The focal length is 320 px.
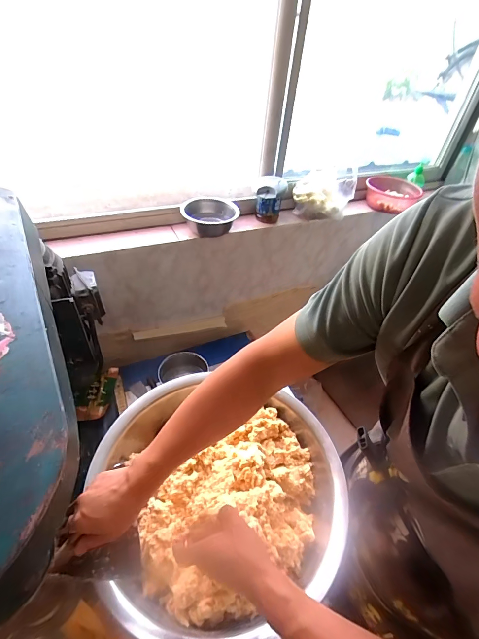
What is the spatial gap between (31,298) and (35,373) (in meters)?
0.13

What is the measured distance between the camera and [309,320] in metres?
0.36

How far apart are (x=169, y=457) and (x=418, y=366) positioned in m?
0.33

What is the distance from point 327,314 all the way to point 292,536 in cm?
42.3

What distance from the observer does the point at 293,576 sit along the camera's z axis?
0.53m

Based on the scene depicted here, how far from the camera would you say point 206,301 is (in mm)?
1149

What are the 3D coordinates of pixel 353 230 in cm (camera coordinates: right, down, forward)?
(44.2, -34.4, 124.6)

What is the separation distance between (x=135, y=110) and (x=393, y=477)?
791 millimetres

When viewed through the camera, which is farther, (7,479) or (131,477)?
(131,477)

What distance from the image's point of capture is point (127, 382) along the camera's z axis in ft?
3.52

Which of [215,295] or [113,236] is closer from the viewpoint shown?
[113,236]

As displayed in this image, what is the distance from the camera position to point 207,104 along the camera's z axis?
81.6cm

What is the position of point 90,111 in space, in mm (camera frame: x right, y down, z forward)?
(-288, -403, 621)

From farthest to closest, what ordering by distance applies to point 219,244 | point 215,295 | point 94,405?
point 215,295 → point 219,244 → point 94,405

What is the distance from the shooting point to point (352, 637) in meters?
0.32

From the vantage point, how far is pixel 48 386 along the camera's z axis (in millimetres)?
339

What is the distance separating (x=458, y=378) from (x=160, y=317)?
0.98 meters

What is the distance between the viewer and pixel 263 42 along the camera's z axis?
2.751 feet

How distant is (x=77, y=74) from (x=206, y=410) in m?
0.53

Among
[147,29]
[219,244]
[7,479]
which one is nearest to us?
[7,479]

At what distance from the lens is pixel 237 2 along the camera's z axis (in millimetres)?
641

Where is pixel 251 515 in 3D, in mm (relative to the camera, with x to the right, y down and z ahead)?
(20, 325, 532)
